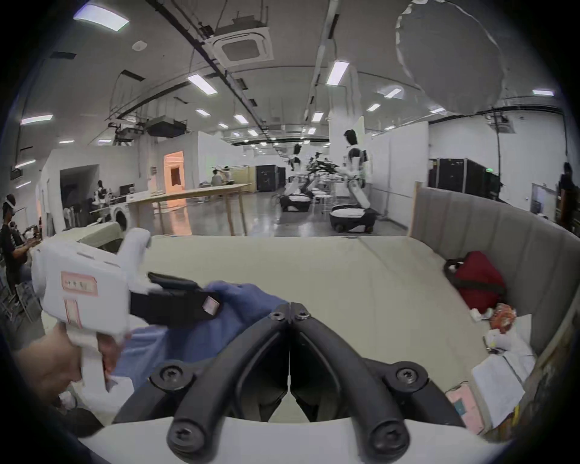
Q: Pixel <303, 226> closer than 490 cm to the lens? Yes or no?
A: yes
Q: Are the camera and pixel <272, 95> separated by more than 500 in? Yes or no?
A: no
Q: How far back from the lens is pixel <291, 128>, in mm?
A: 7519 mm
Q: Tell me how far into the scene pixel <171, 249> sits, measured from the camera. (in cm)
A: 90.6 cm
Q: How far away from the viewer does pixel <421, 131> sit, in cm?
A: 177.0 cm
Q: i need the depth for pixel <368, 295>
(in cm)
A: 50.9 cm
